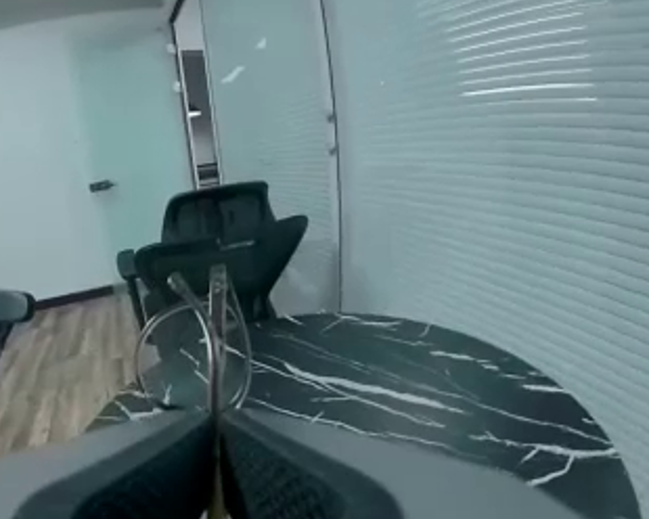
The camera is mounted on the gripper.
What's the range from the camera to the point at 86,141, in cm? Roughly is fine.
193 centimetres
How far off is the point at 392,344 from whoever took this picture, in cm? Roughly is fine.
66 centimetres
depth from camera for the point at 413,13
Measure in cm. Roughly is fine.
60 centimetres
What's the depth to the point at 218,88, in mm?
1541 millimetres
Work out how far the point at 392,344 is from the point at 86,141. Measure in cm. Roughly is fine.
261 centimetres
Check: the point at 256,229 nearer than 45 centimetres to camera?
no
